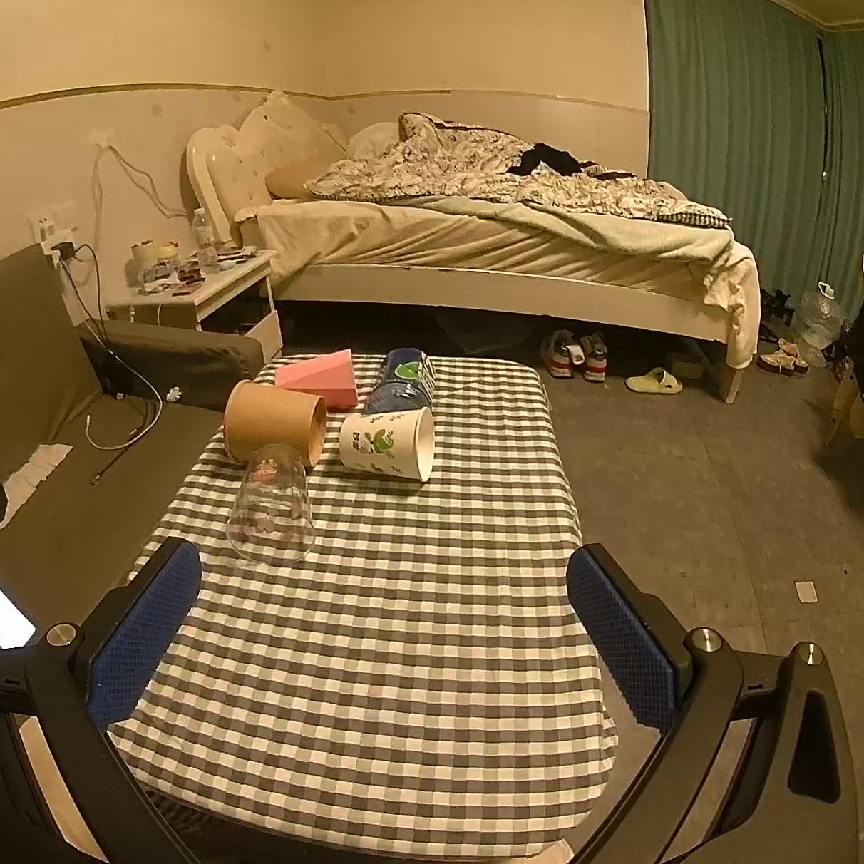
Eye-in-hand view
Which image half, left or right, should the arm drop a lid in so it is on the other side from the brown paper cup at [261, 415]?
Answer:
right
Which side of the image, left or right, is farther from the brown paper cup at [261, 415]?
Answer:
right
